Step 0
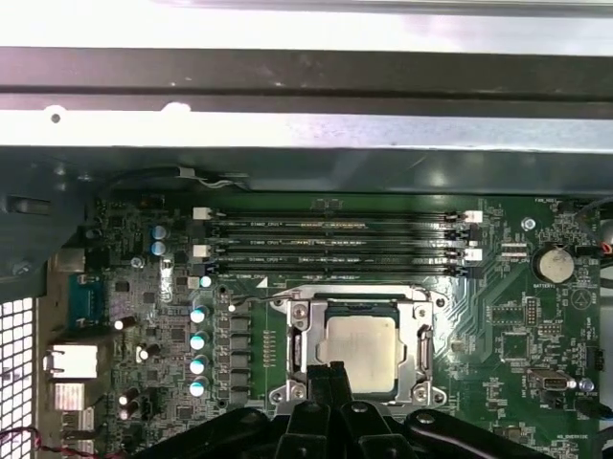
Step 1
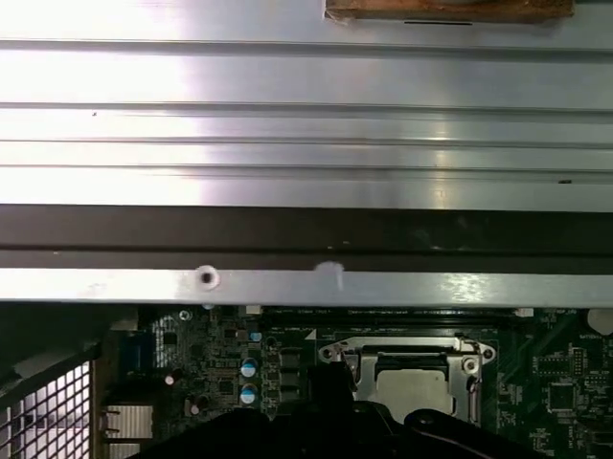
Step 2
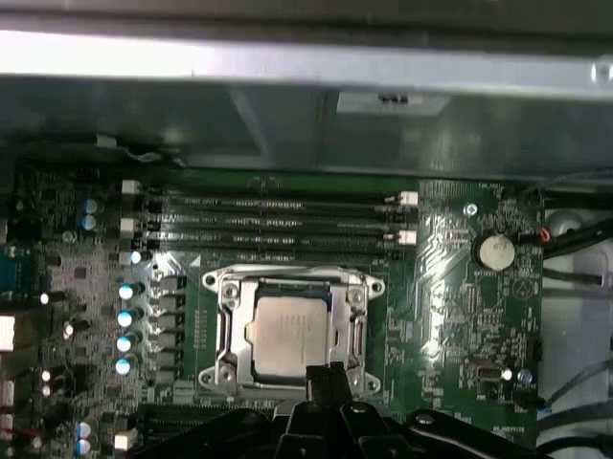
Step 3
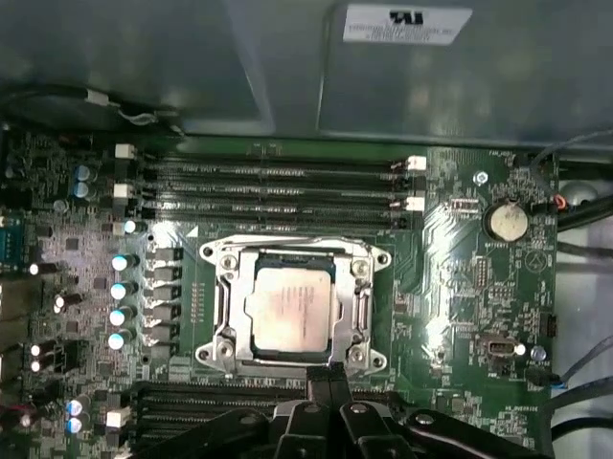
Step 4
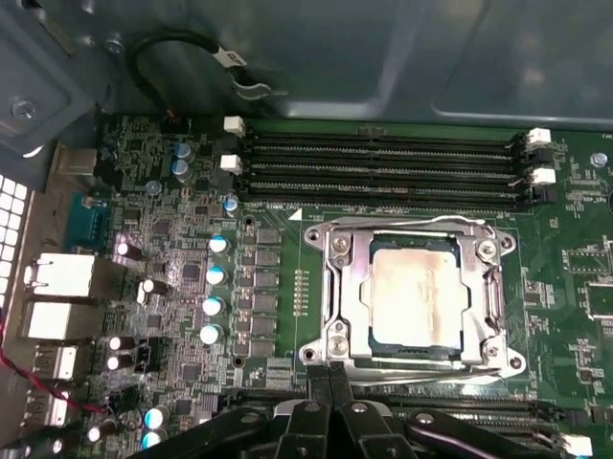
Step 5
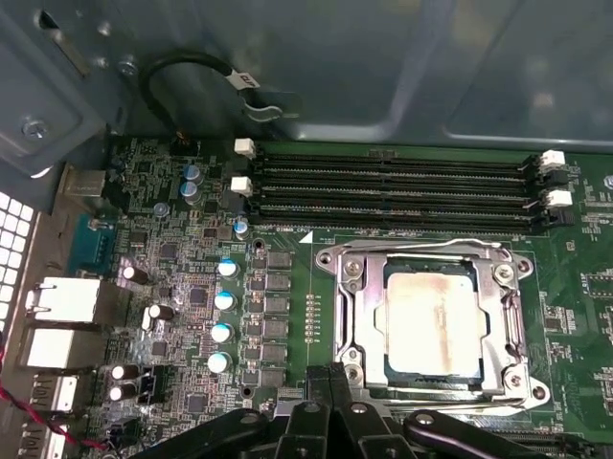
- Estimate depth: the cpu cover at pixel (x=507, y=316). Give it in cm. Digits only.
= 16.8
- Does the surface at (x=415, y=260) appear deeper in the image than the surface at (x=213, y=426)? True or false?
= True.
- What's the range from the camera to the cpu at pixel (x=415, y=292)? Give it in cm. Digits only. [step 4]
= 17.2
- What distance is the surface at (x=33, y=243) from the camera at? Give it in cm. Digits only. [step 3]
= 20.5
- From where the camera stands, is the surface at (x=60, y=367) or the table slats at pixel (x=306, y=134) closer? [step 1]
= surface at (x=60, y=367)
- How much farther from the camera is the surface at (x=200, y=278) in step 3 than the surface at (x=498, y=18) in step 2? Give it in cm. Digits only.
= 13.9
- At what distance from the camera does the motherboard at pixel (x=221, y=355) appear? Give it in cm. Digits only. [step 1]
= 21.9
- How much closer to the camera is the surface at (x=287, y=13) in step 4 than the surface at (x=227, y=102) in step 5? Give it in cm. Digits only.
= 3.6
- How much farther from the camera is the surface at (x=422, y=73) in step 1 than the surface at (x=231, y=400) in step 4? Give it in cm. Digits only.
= 8.6
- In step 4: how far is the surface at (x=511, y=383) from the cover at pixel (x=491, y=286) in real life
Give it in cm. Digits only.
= 4.4
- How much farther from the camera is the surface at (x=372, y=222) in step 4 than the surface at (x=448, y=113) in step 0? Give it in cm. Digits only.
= 11.3
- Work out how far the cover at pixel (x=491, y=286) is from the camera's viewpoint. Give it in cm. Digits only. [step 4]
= 17.5
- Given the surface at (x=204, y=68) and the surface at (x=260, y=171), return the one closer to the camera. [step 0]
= surface at (x=204, y=68)
